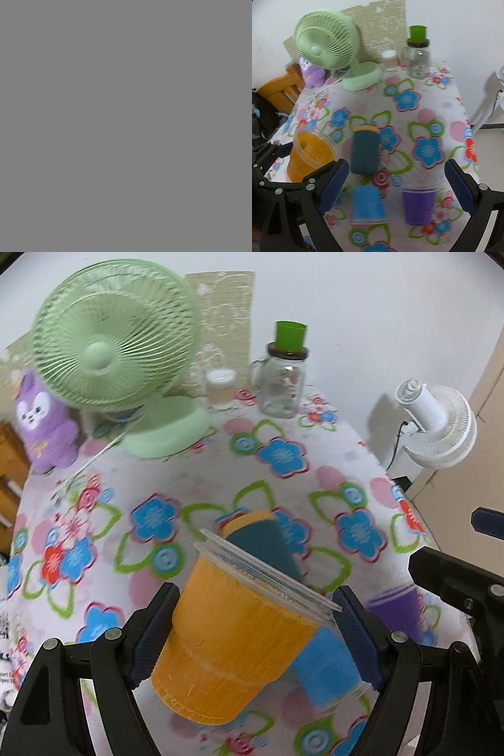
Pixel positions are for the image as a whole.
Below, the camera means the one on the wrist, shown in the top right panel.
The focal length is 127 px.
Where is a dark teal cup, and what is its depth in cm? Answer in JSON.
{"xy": [364, 149], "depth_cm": 26.6}
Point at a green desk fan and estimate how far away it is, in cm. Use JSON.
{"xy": [329, 46], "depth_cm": 23.8}
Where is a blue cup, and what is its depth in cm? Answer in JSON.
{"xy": [367, 205], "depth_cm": 19.9}
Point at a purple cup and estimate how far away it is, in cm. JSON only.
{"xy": [418, 205], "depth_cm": 19.2}
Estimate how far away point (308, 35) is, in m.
0.20
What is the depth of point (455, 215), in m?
0.21
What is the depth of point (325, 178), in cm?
7.9
